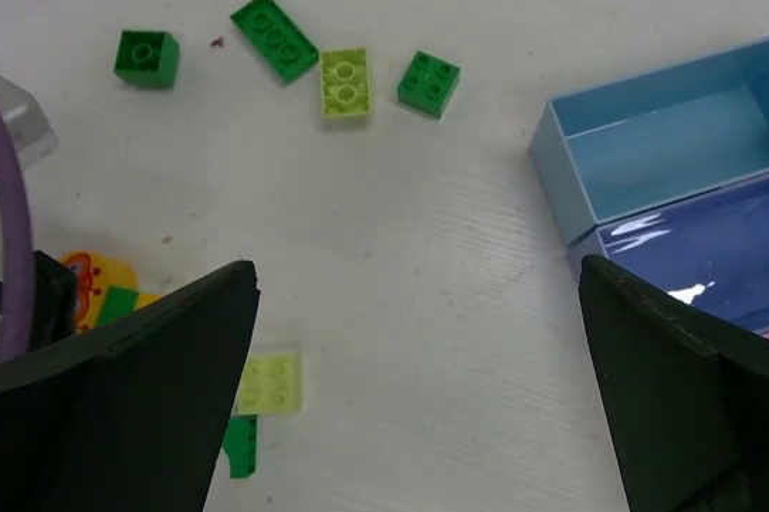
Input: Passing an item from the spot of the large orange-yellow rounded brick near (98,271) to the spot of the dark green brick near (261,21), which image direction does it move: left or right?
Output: right
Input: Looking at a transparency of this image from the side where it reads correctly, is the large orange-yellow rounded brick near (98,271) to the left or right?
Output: left
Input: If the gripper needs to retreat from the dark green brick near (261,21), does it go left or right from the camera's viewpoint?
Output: right
